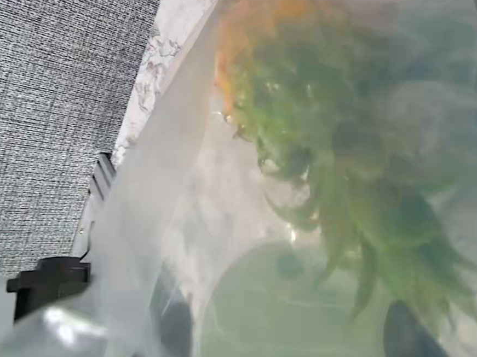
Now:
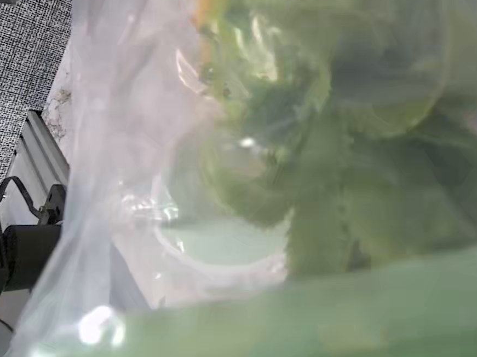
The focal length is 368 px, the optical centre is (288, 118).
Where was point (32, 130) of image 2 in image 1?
[102, 170]
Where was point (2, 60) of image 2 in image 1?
[76, 111]
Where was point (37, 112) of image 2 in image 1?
[106, 154]
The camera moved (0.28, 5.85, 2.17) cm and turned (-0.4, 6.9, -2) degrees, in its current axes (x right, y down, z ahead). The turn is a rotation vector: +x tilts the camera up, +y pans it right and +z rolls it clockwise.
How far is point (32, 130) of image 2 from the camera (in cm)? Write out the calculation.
Same point in image 1: (102, 170)
Lens distortion: small
Corrected for the turn = (102, 170) rotated by (0.4, -6.9, 2) degrees = (41, 163)
Disparity in y = 163 − 130 = 33 px
Pixels from centre = 163 − 118 = 45 px
Depth = (focal length × move down − pixels from centre × move ahead) ÷ disparity = (368 × 5.85 − 45 × 2.17) ÷ 33 = (2152.8 − 97.65) ÷ 33 = 2055.15 ÷ 33 = 62.3 cm
